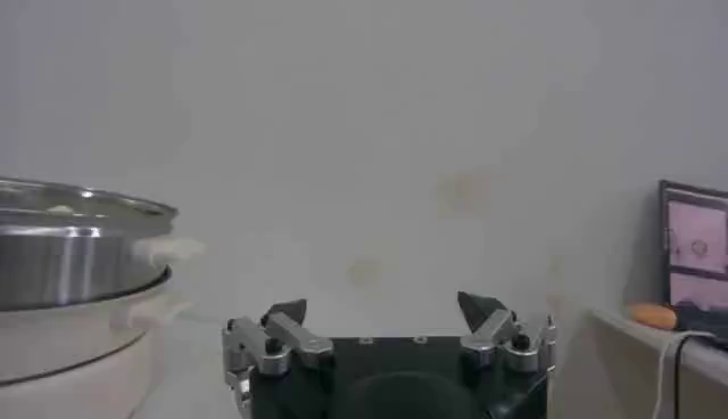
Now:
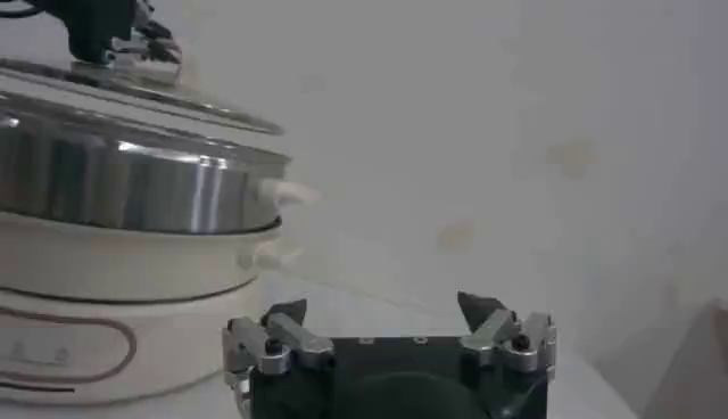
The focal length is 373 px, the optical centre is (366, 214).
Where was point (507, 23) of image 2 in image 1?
[397, 71]
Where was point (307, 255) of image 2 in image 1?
[221, 298]
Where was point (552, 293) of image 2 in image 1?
[457, 314]
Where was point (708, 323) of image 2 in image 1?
[587, 328]
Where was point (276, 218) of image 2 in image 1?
[164, 271]
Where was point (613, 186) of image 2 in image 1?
[500, 213]
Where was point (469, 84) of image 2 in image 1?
[366, 126]
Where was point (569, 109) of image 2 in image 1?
[457, 146]
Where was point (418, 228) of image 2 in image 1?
[329, 263]
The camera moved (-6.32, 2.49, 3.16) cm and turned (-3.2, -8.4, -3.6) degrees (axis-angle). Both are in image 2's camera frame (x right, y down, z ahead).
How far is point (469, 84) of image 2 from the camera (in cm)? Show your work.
Match in image 1: (366, 126)
Lens distortion: small
Corrected for the turn = (366, 126) rotated by (3.2, 8.4, 3.6) degrees = (428, 104)
Parallax in x = 428 - 469 = -41 px
Pixels from centre = 428 - 366 = 62 px
Depth = (focal length * move right - pixels from centre * move ahead) / parallax = (373 * (-6.32) - 62 * 3.16) / (-41) = (-2357.36 - 195.92) / (-41) = -2553.28 / (-41) = 62.3 cm
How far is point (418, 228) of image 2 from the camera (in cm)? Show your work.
Match in image 1: (329, 263)
Lens distortion: small
Corrected for the turn = (329, 263) rotated by (3.2, 8.4, 3.6) degrees = (382, 241)
Parallax in x = 382 - 418 = -36 px
Pixels from centre = 382 - 366 = 16 px
Depth = (focal length * move right - pixels from centre * move ahead) / parallax = (373 * (-6.32) - 16 * 3.16) / (-36) = (-2357.36 - 50.56) / (-36) = -2407.92 / (-36) = 66.9 cm
